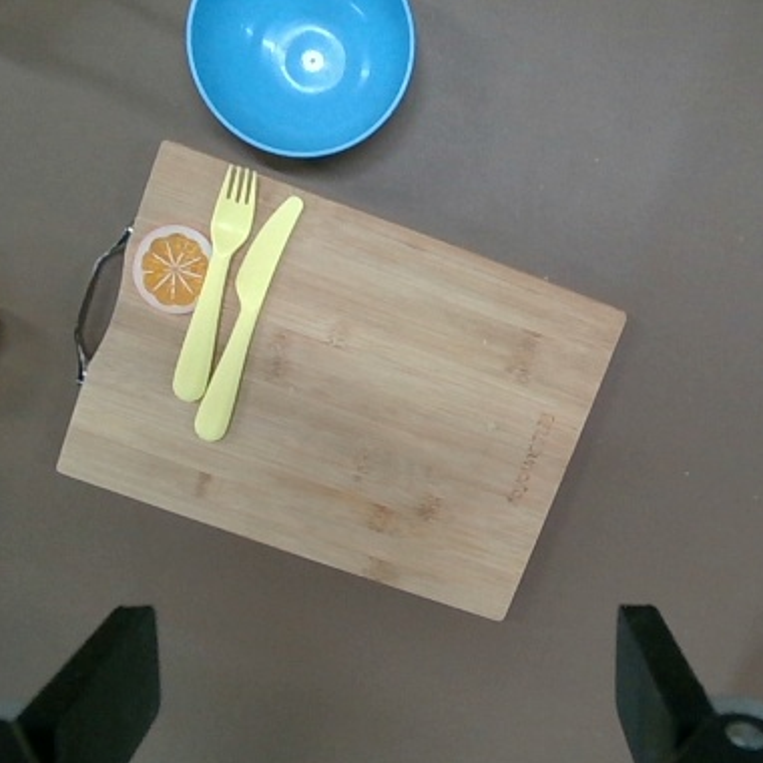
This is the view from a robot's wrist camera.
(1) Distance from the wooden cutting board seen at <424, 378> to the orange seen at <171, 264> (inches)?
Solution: I get 7.3 in.
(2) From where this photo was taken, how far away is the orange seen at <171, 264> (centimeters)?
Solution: Estimated at 51.3 cm.
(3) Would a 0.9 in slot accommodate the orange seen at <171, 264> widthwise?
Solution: No.
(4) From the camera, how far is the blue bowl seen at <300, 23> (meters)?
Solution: It's about 0.498 m away.
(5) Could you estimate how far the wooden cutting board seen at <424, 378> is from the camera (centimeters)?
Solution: Somewhere near 53.0 cm.
